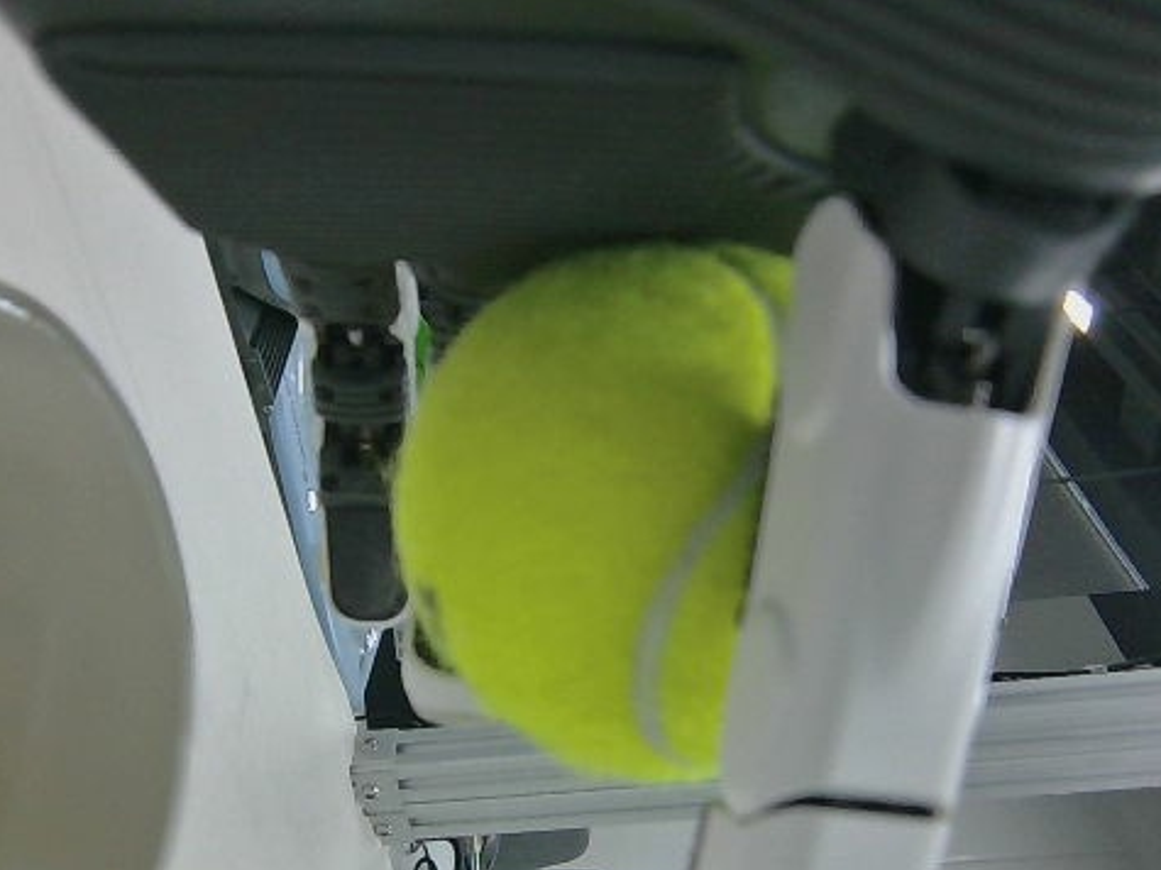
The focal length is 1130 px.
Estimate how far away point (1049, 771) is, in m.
0.573
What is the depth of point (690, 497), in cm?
9.7
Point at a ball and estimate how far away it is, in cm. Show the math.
Pixel: (595, 519)
Edge pixels: (537, 743), (613, 250)
Size in pixels = √((613 - 537)² + (743 - 250)²) = 499 px
Actual size ≈ 4.7 cm
Distance from the camera = focal length × actual size / size in pixels = 1130 × 4.7 / 499 = 10.6 cm
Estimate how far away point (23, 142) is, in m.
0.326
